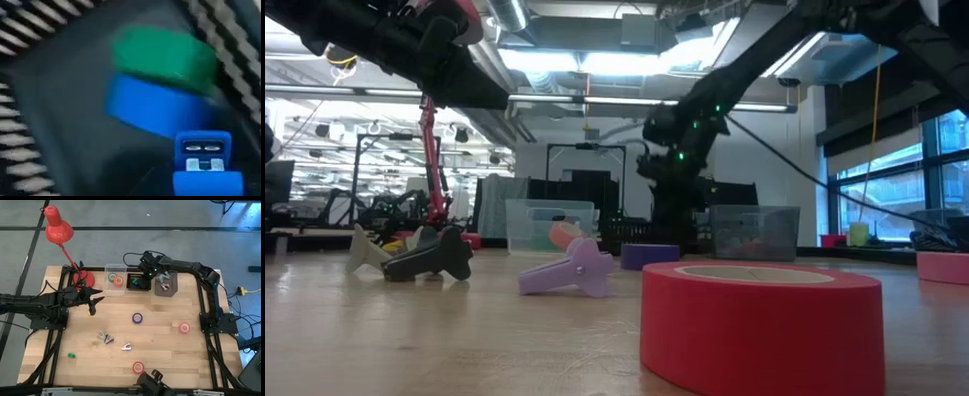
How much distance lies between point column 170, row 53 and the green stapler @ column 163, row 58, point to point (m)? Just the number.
0.003
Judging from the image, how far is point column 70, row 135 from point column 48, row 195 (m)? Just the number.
0.028
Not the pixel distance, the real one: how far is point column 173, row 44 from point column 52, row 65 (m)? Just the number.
0.064
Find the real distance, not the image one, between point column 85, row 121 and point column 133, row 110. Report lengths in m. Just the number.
0.036
